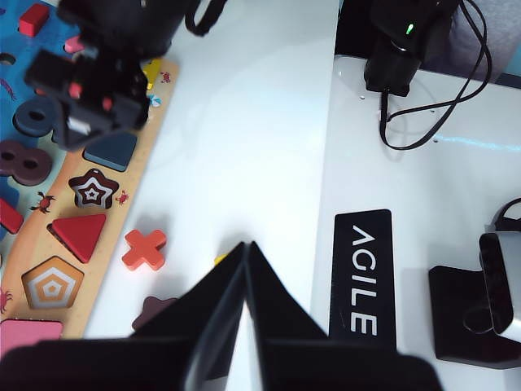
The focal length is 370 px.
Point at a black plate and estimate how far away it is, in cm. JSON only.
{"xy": [362, 272], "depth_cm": 48.5}
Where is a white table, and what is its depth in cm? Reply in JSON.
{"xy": [245, 123], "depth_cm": 50.1}
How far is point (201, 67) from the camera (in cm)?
54.2
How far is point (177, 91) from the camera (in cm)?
50.9
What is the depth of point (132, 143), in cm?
43.0
